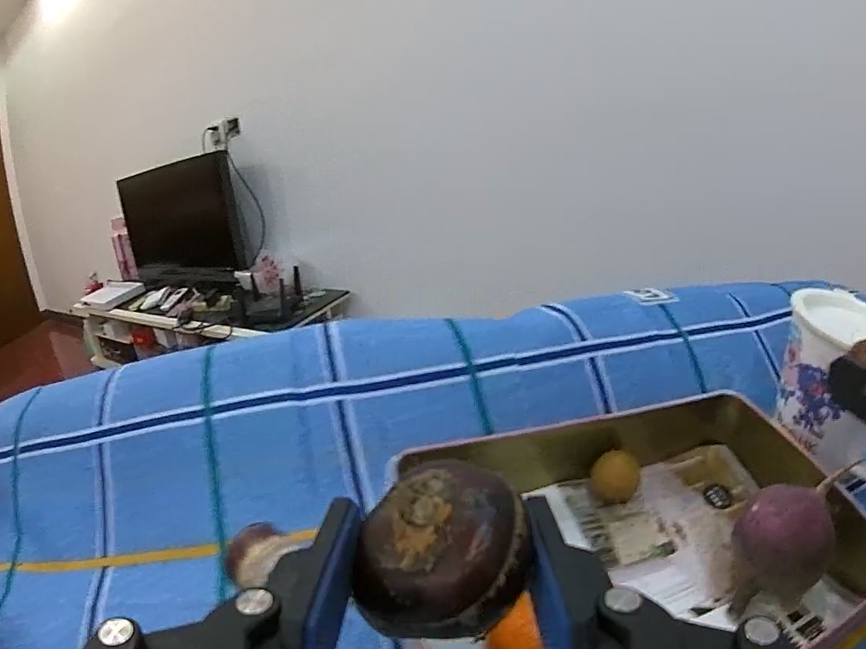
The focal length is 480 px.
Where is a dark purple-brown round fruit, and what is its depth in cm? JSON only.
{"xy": [445, 548], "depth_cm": 9.5}
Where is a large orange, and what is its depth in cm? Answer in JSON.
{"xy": [514, 647], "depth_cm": 14.2}
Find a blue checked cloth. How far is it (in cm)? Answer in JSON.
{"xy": [94, 468], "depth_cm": 23.2}
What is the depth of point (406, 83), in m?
1.113
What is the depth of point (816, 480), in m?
0.175
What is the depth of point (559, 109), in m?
0.991
